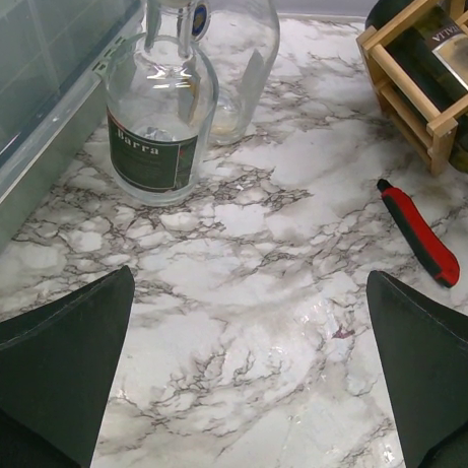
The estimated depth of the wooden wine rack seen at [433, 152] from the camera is 43.7 cm.
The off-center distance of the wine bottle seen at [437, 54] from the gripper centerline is 17.5 cm to the right.
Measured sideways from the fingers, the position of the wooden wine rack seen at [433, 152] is 19.1 cm to the right.
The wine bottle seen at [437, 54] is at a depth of 39.1 cm.
